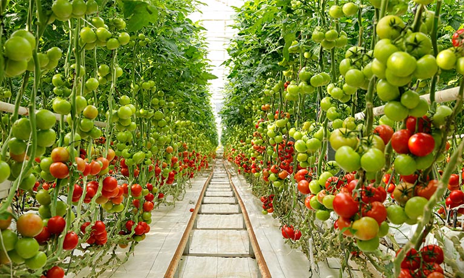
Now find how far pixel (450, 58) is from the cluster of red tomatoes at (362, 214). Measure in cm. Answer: They're about 39.8 cm apart.
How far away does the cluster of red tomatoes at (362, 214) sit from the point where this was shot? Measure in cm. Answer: The depth is 99.0 cm.
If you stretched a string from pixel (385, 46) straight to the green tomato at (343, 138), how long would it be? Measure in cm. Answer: Somewhere around 24.6 cm.
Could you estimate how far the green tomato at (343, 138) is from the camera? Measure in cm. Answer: 103.5 cm or so.
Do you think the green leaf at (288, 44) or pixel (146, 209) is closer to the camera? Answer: Should be the green leaf at (288, 44).
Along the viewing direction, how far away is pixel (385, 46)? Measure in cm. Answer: About 90.4 cm from the camera.
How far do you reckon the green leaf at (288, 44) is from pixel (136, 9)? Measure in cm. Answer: 109.7 cm
